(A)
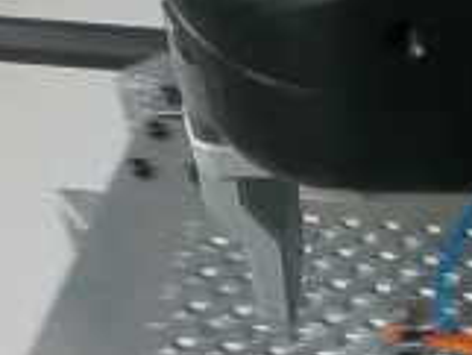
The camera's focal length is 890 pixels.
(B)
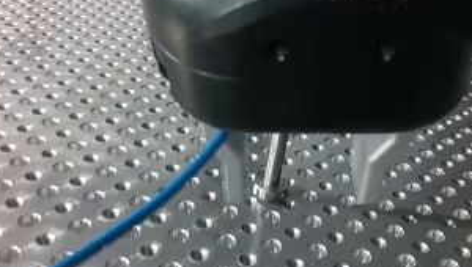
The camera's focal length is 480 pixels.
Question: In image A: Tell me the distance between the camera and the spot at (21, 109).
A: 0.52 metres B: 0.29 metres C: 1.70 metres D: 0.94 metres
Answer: C

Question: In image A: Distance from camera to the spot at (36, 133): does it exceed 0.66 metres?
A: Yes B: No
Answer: A

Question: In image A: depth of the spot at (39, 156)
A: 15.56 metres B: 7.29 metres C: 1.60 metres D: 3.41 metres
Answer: C

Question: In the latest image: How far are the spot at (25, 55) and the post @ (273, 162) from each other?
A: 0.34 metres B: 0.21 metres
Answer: B

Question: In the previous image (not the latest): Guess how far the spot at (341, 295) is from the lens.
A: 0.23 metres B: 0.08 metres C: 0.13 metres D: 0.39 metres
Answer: D

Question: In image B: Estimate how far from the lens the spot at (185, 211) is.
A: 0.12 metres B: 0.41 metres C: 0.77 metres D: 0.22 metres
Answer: D

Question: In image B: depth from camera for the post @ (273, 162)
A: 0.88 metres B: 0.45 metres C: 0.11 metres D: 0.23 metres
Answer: D

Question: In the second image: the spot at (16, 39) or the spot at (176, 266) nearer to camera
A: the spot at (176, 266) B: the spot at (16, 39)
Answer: A

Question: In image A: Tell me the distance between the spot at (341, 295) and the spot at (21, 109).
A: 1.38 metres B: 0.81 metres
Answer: A

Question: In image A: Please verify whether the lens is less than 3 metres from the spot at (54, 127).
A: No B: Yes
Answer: B

